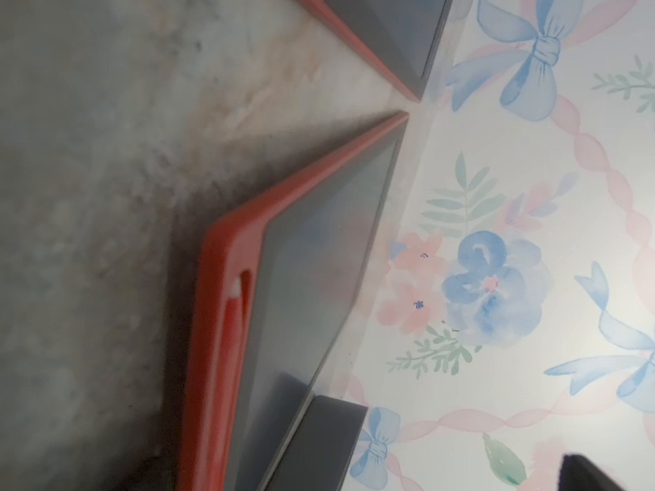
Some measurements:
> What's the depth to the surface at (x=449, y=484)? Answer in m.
0.603
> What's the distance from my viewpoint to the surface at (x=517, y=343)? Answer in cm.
52.1
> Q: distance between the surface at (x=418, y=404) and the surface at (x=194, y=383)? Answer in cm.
56.7
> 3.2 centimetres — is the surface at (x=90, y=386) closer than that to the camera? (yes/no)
no
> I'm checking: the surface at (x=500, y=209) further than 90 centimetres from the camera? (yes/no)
no
